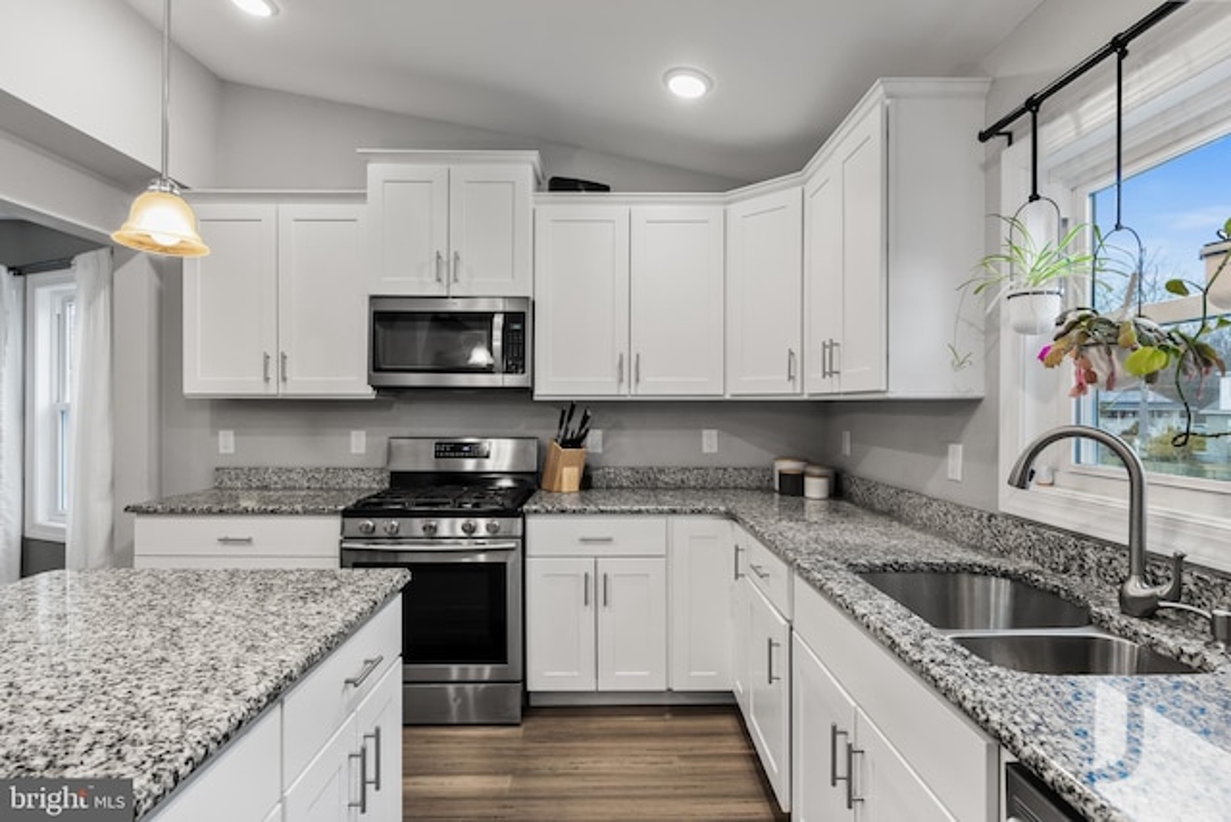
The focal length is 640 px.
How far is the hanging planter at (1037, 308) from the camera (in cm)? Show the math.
Opposite edges: (1005, 311), (1061, 311)
Physical span ~ 13.4 cm
Apparent span = 1061 - 1005 = 56 px
Distance = focal length * physical span / apparent span = 640 * 13.4 / 56 = 153.1 cm
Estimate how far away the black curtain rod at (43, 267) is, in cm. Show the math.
Opposite edges: (8, 271), (71, 262)
Physical span ~ 37.5 cm
Apparent span = sqrt((71 - 8)**2 + (271 - 262)**2) = 64 px
Distance = focal length * physical span / apparent span = 640 * 37.5 / 64 = 375.0 cm
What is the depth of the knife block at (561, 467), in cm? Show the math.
Opposite edges: (556, 442), (547, 491)
Physical span ~ 24.2 cm
Apparent span = sqrt((556 - 547)**2 + (491 - 442)**2) = 50 px
Distance = focal length * physical span / apparent span = 640 * 24.2 / 50 = 309.8 cm
